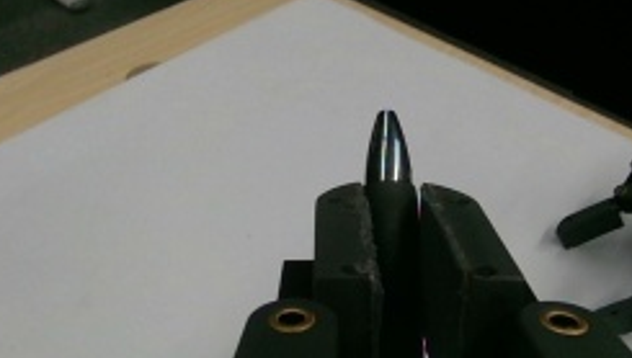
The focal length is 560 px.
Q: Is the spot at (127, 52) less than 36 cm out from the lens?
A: no
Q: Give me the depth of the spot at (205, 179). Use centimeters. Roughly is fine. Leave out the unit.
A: 38
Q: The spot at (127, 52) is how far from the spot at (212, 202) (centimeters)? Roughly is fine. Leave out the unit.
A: 22
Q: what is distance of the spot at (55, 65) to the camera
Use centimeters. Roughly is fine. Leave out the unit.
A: 49
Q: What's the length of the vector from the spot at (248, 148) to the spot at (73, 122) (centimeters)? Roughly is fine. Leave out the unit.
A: 13
